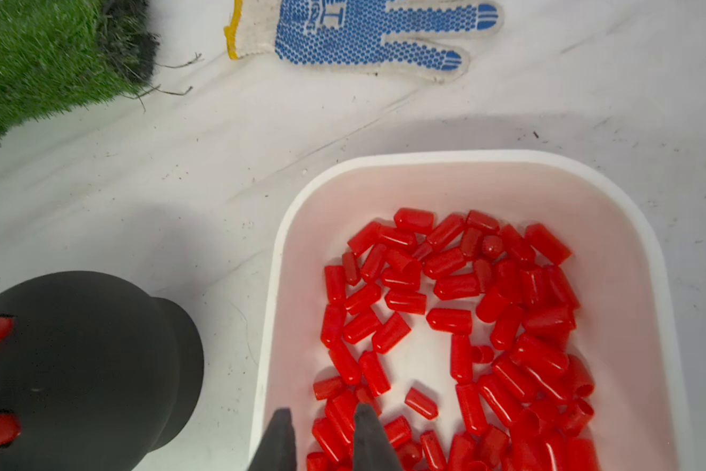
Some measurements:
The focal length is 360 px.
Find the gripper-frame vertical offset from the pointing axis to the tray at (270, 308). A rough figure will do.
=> 3 centimeters down.
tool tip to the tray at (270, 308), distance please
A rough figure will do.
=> Approx. 9 centimeters.
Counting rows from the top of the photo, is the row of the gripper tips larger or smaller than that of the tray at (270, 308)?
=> Larger.
